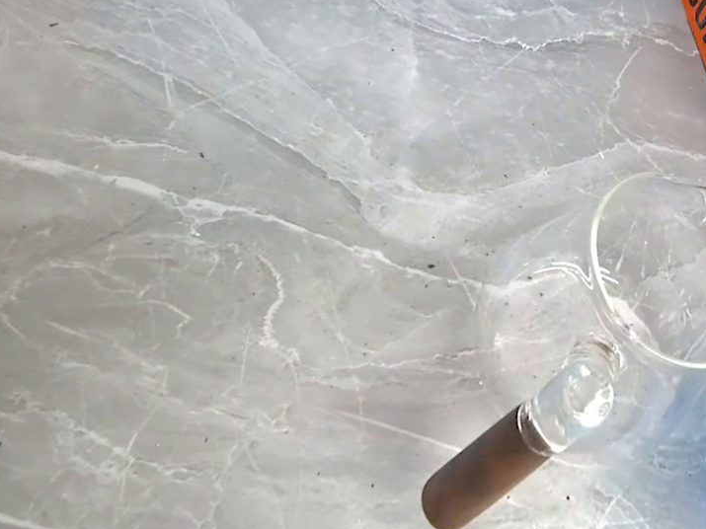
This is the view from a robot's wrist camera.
What's the distance to the surface at x=133, y=83 from the camera position?
Answer: Approximately 36.2 cm
Which has more distance from the camera: the surface at x=547, y=282 or the surface at x=585, y=368?
Answer: The surface at x=547, y=282
Tell me by how much the surface at x=683, y=6 is farther from the camera than the surface at x=141, y=497.
Answer: Approximately 13.8 cm
What distance separates the surface at x=113, y=520 from the camera?
Answer: Approximately 29.3 cm
